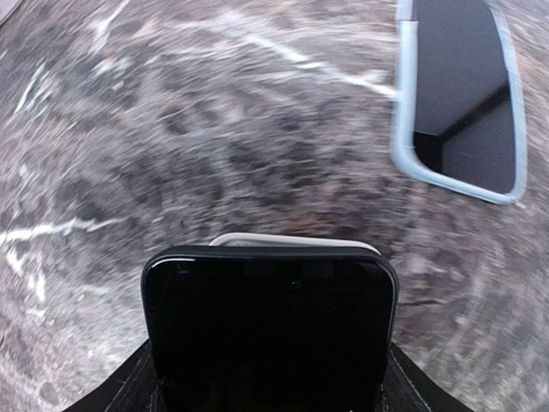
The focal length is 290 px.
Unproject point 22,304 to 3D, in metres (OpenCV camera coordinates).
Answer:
(-0.144, 0.057, 0.125)

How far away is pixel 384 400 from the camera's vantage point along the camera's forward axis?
0.076m

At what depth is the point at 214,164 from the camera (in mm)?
132

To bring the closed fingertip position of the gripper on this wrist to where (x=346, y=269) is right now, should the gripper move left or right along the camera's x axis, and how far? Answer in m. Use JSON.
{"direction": "right", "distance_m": 0.021}

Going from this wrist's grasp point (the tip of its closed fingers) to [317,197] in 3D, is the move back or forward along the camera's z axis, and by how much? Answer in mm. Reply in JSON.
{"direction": "forward", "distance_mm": 34}

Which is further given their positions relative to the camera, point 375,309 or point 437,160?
point 437,160

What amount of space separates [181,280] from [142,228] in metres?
0.064

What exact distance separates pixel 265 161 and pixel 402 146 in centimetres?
6.2

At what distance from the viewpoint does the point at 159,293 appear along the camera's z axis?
0.251 ft

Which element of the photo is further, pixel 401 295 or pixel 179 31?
pixel 179 31

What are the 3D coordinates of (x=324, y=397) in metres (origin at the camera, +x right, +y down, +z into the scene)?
(0.018, 0.060, 0.078)

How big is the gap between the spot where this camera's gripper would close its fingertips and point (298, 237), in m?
0.051

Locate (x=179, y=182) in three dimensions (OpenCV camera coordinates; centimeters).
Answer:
(-4.0, -1.1, 13.2)

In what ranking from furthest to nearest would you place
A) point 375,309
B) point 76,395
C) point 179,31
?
point 179,31, point 76,395, point 375,309

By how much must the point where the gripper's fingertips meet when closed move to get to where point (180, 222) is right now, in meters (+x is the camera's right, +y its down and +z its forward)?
(-0.039, -0.045, 0.035)

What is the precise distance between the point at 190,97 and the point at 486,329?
193mm

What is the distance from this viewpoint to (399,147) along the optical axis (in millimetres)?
121

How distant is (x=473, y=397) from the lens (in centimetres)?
10.5

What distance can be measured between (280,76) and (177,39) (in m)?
0.067

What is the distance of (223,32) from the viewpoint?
146 mm

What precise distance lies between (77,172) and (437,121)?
185 mm

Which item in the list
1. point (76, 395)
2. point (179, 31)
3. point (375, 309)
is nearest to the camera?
point (375, 309)

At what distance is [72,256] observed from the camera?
0.129 meters

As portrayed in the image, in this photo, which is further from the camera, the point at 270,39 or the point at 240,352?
the point at 270,39

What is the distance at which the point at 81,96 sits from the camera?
5.70 inches

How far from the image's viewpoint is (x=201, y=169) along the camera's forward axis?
13.2 cm

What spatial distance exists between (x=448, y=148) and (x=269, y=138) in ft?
0.276
